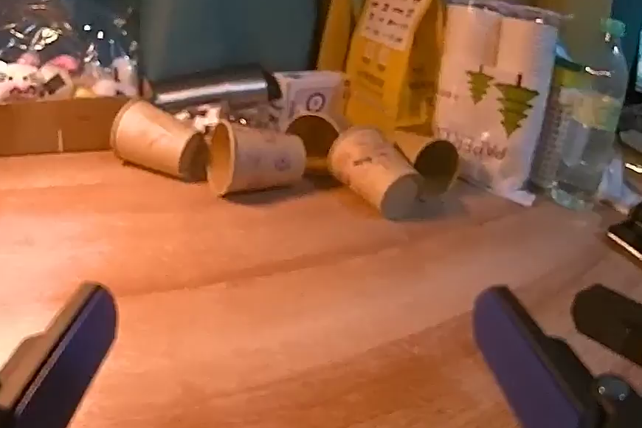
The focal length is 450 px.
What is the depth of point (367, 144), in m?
0.45
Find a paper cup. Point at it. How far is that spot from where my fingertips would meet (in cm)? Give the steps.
Where the fingertips would meet: at (291, 286), depth ≈ 13.1 cm
Paper cup: at (149, 137), depth ≈ 44.6 cm
Ahead = object depth - fingertip depth = 44.6 - 13.1 = 31.5 cm
Right of the fingertips ≈ -14.5 cm
Down from the fingertips ≈ -6.5 cm
Straight-line distance = √(ahead² + right² + down²) = √(31.5² + (-14.5)² + (-6.5)²) = 35.3 cm
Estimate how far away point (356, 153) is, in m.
0.45
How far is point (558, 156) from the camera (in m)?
0.50
